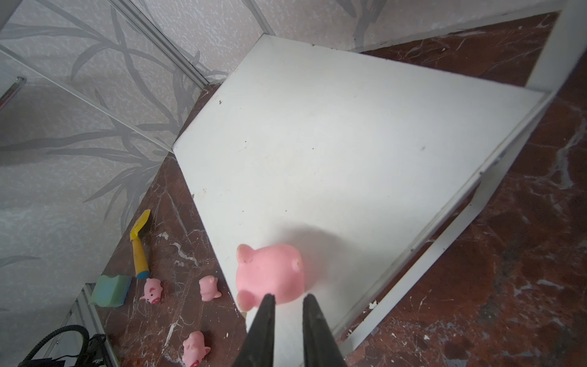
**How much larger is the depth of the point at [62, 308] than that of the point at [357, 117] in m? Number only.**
0.452

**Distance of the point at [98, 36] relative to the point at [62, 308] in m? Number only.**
0.736

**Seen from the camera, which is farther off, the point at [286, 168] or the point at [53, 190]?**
point at [53, 190]

